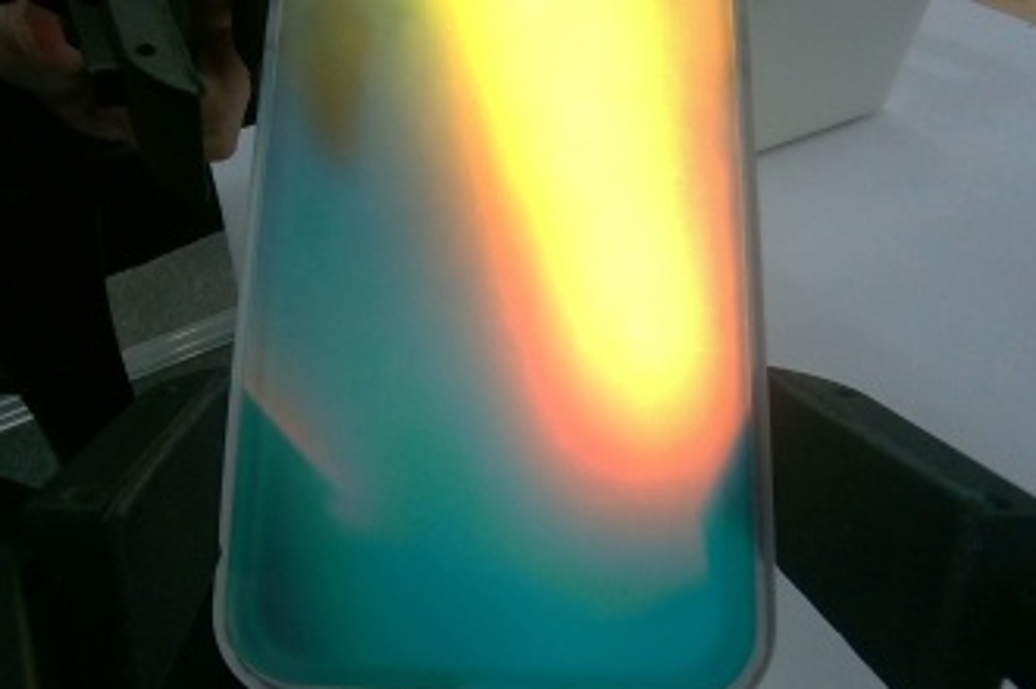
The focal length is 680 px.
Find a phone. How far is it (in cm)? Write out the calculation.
Location: (496, 493)
Opposite edges: (236, 358), (762, 358)
Size in pixels = 762 - 236 = 526 px
Real size ≈ 6.4 cm
Distance from the camera = focal length × real size / size in pixels = 680 × 6.4 / 526 = 8.3 cm
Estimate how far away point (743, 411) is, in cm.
8.1
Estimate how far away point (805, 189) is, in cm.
35.0
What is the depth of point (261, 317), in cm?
8.4
